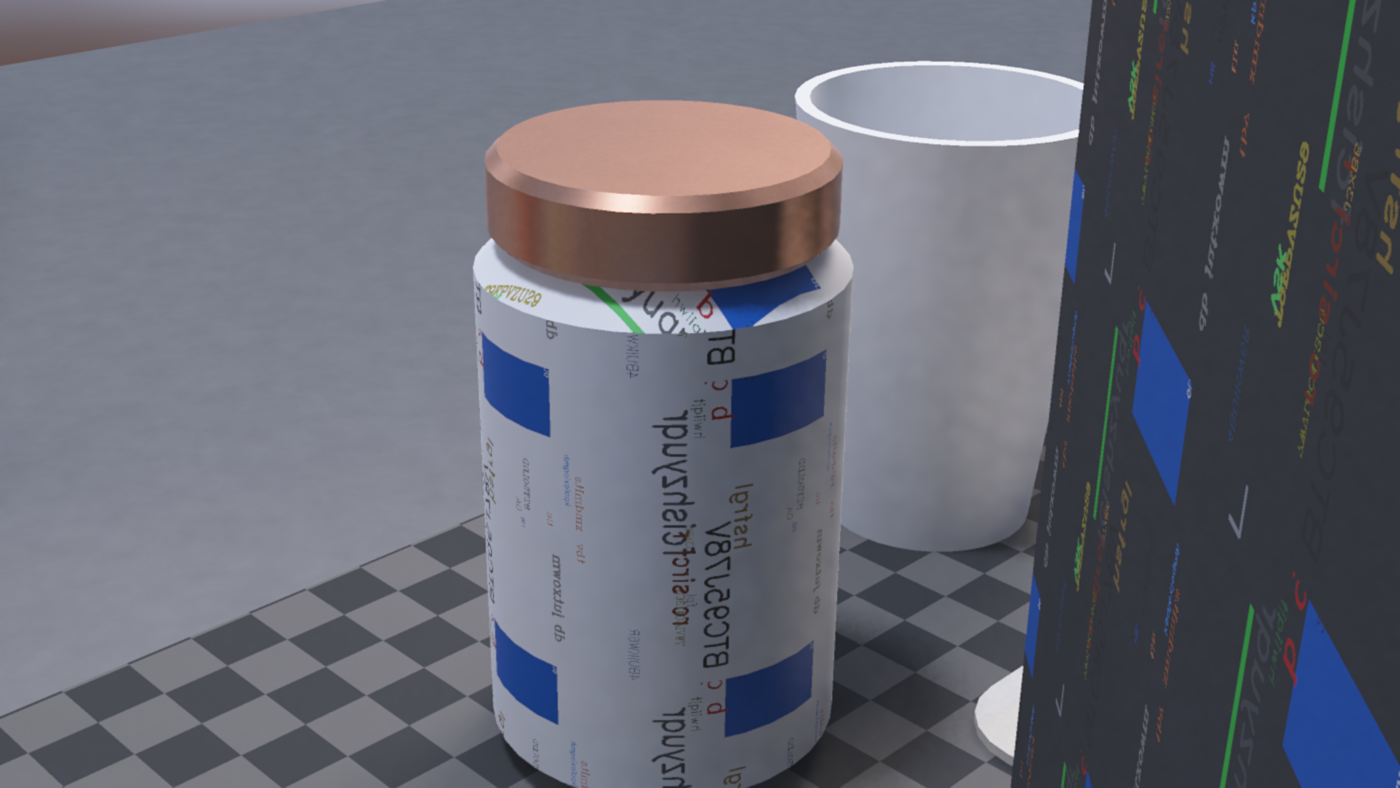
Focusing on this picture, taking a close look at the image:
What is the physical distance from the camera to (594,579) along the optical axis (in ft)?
0.918

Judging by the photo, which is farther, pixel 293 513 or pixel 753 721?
pixel 293 513

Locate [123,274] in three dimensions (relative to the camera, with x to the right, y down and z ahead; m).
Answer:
(-1.056, -0.219, 3.194)

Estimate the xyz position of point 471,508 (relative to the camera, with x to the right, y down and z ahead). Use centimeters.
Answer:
(-31.3, 15.7, 239.0)

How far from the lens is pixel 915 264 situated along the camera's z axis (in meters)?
0.352

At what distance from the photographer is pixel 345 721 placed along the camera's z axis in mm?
326

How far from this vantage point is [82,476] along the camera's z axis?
2.464m

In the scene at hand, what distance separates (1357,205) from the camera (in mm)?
136

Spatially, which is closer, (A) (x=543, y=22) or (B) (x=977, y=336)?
(B) (x=977, y=336)

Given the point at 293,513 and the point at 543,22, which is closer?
the point at 293,513

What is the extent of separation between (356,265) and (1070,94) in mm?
2963

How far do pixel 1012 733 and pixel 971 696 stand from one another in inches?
0.62

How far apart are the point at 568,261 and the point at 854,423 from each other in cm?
13.1

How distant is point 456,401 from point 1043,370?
237.7cm

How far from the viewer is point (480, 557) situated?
38.2 cm

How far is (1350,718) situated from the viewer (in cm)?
13.5

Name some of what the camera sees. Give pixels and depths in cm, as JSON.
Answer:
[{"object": "jar", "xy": [662, 439], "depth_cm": 26.7}]

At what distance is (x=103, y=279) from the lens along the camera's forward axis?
316.9 centimetres
